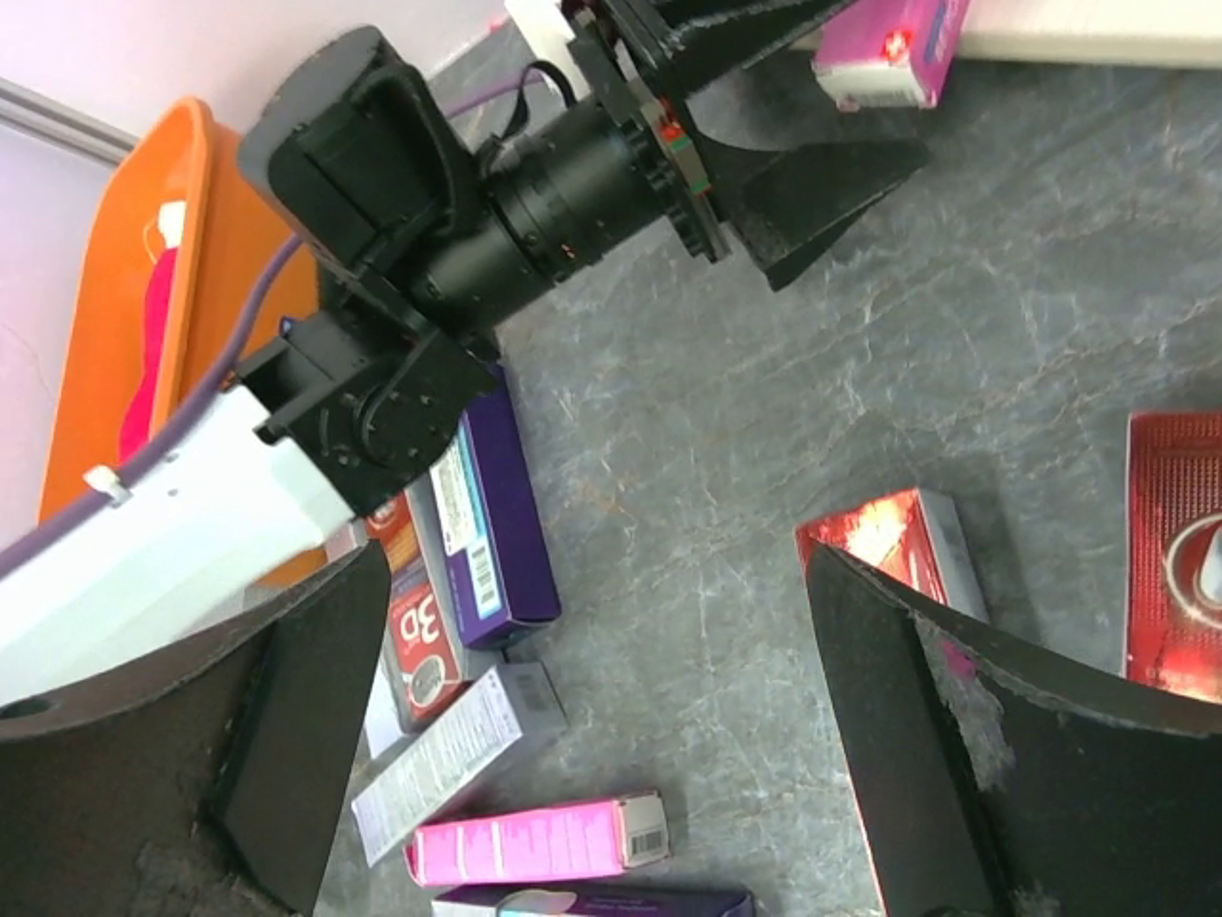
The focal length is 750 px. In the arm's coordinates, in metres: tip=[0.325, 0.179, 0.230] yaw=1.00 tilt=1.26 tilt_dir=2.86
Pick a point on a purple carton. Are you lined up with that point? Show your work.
Purple carton: pixel (472, 507)
Where the gripper would land if it went straight down: (949, 618)
Error right in the image ≈ -0.255 m
Error up in the image ≈ 0.077 m
Image right, in the arm's axes = (cos(yaw), sin(yaw)) = (cos(1.00), sin(1.00)) = (0.540, 0.841)
Image up, in the arm's axes = (-sin(yaw), cos(yaw)) = (-0.841, 0.540)
Move = error right × image right + error up × image up = -0.255 × (0.540, 0.841) + 0.077 × (-0.841, 0.540) = (-0.202, -0.173) m
Goal = tip + move = (0.325, 0.179) + (-0.202, -0.173) = (0.123, 0.006) m
Length of the move = √((-0.202)² + (-0.173)²) = 0.266 m
Lined up (within 0.02 m)? 0.266 ≥ 0.02, so no
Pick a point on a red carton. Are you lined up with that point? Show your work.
Red carton: pixel (905, 533)
Where the gripper would land if it went straight down: (949, 618)
Error right in the image ≈ 0.002 m
Error up in the image ≈ 0.029 m
Image right, in the arm's axes = (cos(yaw), sin(yaw)) = (cos(1.00), sin(1.00)) = (0.540, 0.841)
Image up, in the arm's axes = (-sin(yaw), cos(yaw)) = (-0.841, 0.540)
Move = error right × image right + error up × image up = 0.002 × (0.540, 0.841) + 0.029 × (-0.841, 0.540) = (-0.023, 0.017) m
Goal = tip + move = (0.325, 0.179) + (-0.023, 0.017) = (0.302, 0.196) m
Length of the move = √((-0.023)² + 0.017²) = 0.029 m
Lined up (within 0.02 m)? 0.029 ≥ 0.02, so no
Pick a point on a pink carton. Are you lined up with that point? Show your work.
Pink carton: pixel (600, 839)
Where the gripper would land if it went straight down: (949, 618)
Error right in the image ≈ -0.159 m
Error up in the image ≈ -0.096 m
Image right, in the arm's axes = (cos(yaw), sin(yaw)) = (cos(1.00), sin(1.00)) = (0.540, 0.841)
Image up, in the arm's axes = (-sin(yaw), cos(yaw)) = (-0.841, 0.540)
Move = error right × image right + error up × image up = -0.159 × (0.540, 0.841) + (-0.096) × (-0.841, 0.540) = (-0.005, -0.186) m
Goal = tip + move = (0.325, 0.179) + (-0.005, -0.186) = (0.320, -0.007) m
Length of the move = √((-0.005)² + (-0.186)²) = 0.186 m
Lined up (within 0.02 m)? 0.186 ≥ 0.02, so no
